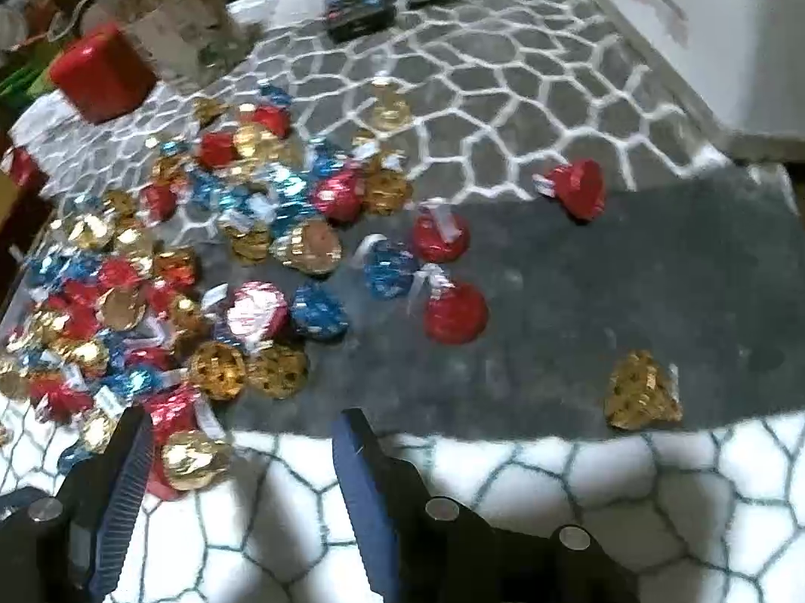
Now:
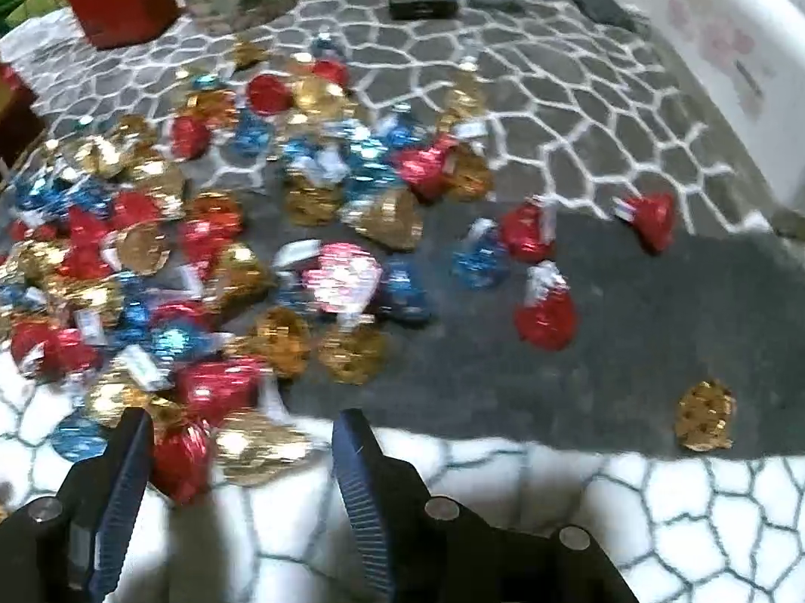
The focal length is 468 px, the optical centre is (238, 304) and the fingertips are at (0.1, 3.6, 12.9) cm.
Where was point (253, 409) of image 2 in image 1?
[195, 428]
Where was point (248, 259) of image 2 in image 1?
[188, 306]
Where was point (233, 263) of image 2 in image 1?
[178, 311]
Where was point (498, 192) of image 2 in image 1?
[415, 198]
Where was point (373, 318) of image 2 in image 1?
[275, 342]
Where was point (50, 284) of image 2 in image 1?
[56, 346]
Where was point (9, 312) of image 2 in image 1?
[26, 372]
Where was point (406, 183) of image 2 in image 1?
[320, 213]
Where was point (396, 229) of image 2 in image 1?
[309, 258]
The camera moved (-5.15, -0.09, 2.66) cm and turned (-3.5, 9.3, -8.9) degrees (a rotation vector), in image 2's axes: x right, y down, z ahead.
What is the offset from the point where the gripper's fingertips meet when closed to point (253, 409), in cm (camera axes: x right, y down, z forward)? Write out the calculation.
Same point in image 1: (195, 428)
Lens distortion: small
Corrected for the turn = (195, 428) rotated by (3.5, -9.3, 8.9) degrees = (101, 387)
Parallax in x = 101 - 253 = -152 px
Pixels from centre = 101 - 238 = -137 px
Depth = (focal length × move right - pixels from centre × move ahead) / parallax = (468 × (-5.15) - (-137) × 2.66) / (-152) = (-2410.2 - (-364.42)) / (-152) = -2045.78 / (-152) = 13.5 cm
Right of the camera = (x - centre x) × depth / focal length = (253 - 238) × 13.5 / 468 = 0.4 cm
Down from the camera = (y - centre y) × depth / focal length = (409 - 304) × 13.5 / 468 = 3.0 cm
Offset = (right, down, depth) - fingertips = (0.4, 3.0, 13.5) - (0.1, 3.6, 12.9) = (0.3, -0.6, 0.6) cm
Is that point where the fingertips would close? maybe
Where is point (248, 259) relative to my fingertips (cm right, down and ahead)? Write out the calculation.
Same point in image 1: (188, 306)
Lens distortion: small
Corrected for the turn = (188, 306) rotated by (3.5, -9.3, 8.9) degrees = (112, 263)
Parallax in x = 112 - 248 = -136 px
Pixels from centre = 112 - 238 = -126 px
Depth = (focal length × move right - pixels from centre × move ahead) / parallax = (468 × (-5.15) - (-126) × 2.66) / (-136) = (-2410.2 - (-335.16)) / (-136) = -2075.04 / (-136) = 15.3 cm
Right of the camera = (x - centre x) × depth / focal length = (248 - 238) × 15.3 / 468 = 0.3 cm
Down from the camera = (y - centre y) × depth / focal length = (259 - 304) × 15.3 / 468 = -1.5 cm
Offset = (right, down, depth) - fingertips = (0.3, -1.5, 15.3) - (0.1, 3.6, 12.9) = (0.2, -5.1, 2.4) cm
Is that point where the fingertips would close? no
